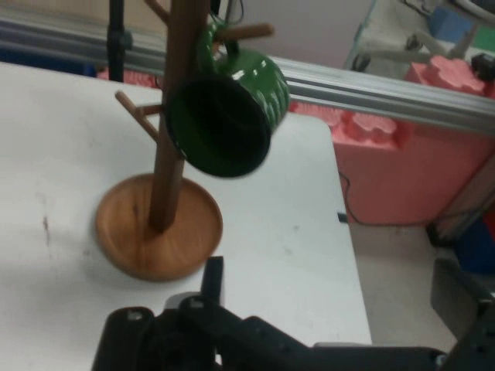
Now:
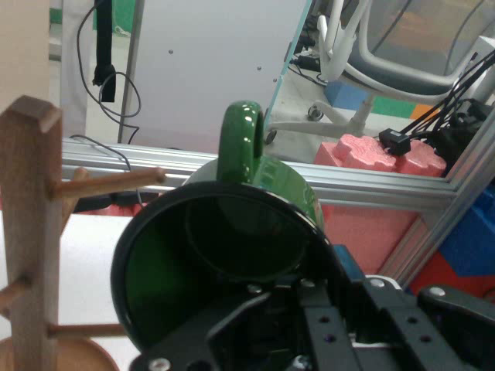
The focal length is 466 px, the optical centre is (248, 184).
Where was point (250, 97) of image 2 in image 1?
[344, 12]
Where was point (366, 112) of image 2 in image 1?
[467, 43]
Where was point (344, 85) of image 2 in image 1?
[449, 15]
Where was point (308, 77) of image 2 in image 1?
[412, 6]
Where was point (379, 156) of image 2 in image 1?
[468, 79]
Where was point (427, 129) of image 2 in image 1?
out of view
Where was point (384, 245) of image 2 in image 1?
[462, 171]
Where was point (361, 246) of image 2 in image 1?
[437, 169]
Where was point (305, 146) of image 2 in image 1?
[398, 76]
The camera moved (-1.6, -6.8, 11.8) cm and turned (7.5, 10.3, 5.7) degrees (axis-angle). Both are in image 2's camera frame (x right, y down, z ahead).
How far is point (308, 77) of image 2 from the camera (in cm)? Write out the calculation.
In image 1: (412, 6)
Lens distortion: small
With the camera's turn undone = (412, 6) rotated by (-7.5, -10.3, -5.7) degrees = (304, 69)
Shift in y = 69 - 77 = -8 px, too small to triangulate
Depth ~ 267.5 cm
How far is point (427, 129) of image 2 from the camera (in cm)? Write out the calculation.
In image 1: out of view, so can't triangulate
Depth ~ 124.3 cm
